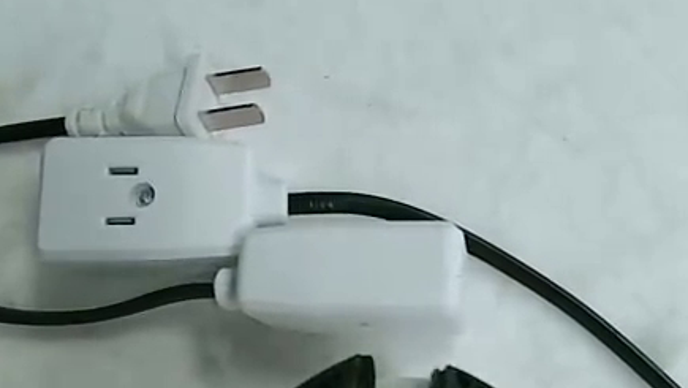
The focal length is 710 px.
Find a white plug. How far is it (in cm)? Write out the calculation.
Pixel: (345, 274)
Edge pixels: (219, 273), (461, 273)
Size in pixels = 461 − 219 = 242 px
True size ≈ 5.5 cm
Distance from the camera = focal length × true size / size in pixels = 710 × 5.5 / 242 = 16.1 cm
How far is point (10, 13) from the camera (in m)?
0.195
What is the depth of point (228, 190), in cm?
16.2
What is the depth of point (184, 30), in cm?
19.3
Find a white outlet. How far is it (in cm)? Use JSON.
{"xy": [149, 200], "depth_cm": 16.3}
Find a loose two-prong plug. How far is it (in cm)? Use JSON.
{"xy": [177, 100], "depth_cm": 18.0}
